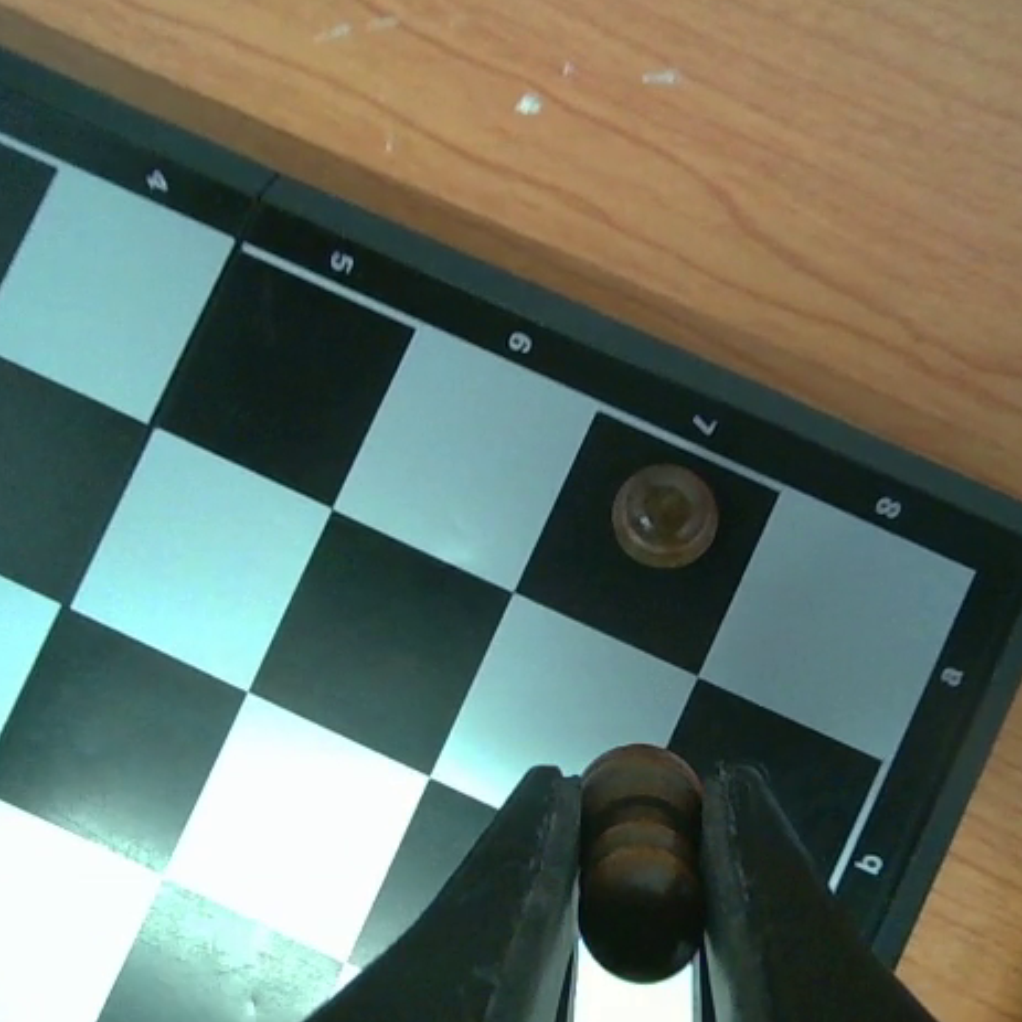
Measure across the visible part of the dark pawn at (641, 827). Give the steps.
Real size ~ 2.3 cm
Edge pixels: (641, 744), (641, 981)
Size in the image = 981 - 744 = 237 px
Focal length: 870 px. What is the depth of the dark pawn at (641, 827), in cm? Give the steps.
Distance = focal length * real size / size in the image = 870 * 2.3 / 237 = 8.4 cm
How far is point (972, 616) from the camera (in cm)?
13.5
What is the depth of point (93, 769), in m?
0.135
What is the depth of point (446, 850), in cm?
13.4
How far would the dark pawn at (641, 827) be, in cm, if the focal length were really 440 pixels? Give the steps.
Distance = focal length * real size / size in the image = 440 * 2.3 / 237 = 4.3 cm
